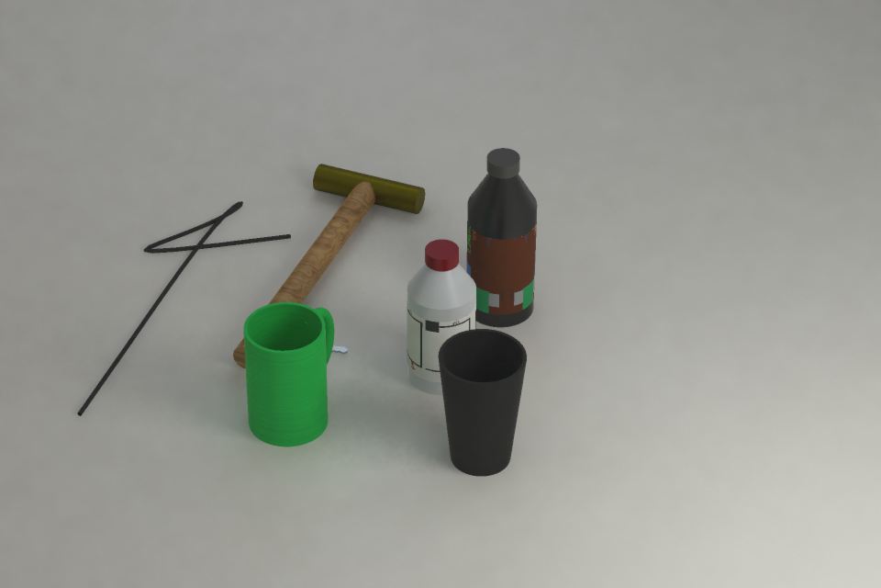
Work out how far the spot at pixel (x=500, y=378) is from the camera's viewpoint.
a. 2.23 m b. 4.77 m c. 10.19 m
a
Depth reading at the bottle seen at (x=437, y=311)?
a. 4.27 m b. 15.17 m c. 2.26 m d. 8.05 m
c
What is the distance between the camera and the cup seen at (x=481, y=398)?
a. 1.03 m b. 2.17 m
b
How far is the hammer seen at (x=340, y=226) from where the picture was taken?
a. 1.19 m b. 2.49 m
b
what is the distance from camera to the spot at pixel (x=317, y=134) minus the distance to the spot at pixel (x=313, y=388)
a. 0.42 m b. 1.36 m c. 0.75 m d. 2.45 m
a
